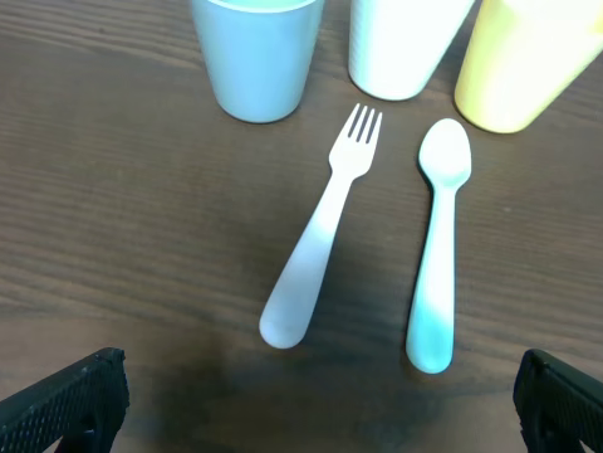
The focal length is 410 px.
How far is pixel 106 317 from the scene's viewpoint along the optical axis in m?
0.191

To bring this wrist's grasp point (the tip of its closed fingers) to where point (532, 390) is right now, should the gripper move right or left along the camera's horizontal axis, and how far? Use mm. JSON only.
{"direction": "right", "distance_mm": 47}

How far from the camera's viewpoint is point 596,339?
204mm

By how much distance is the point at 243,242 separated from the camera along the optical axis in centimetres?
21.7

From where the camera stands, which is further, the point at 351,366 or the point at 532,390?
the point at 351,366

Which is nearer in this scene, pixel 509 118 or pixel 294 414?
pixel 294 414

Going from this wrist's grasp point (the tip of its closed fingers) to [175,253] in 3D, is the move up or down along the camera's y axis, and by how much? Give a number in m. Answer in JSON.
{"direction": "up", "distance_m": 0.020}

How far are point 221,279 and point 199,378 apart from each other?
0.048 m

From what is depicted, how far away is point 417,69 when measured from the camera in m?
0.259

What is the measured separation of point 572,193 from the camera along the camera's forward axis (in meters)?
0.255

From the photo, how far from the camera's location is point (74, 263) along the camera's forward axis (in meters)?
0.204

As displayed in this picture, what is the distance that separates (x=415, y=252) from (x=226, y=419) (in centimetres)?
12.6

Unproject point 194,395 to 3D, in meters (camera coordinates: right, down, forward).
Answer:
(-0.046, 0.073, 0.177)

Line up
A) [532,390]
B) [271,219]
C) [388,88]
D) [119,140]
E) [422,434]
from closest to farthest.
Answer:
[532,390] < [422,434] < [271,219] < [119,140] < [388,88]

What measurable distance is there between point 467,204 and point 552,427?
182 mm

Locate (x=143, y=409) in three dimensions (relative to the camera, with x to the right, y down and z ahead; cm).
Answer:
(-6.6, 7.7, 17.3)

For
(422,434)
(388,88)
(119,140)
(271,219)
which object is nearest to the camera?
(422,434)

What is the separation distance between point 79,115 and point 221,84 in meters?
0.093

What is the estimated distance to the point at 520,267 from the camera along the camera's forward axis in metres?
0.223

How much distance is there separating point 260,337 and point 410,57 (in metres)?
0.187

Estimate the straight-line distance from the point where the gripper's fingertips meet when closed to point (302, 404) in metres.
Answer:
0.094

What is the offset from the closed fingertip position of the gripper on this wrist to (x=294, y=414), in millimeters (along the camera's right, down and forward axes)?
(-5, 47, 80)

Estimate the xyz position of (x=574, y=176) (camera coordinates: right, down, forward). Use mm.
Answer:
(182, -33, 263)

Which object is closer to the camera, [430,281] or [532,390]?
[532,390]

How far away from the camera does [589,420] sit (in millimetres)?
66

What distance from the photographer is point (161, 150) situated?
0.808 feet

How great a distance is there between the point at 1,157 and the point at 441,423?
26.9 centimetres
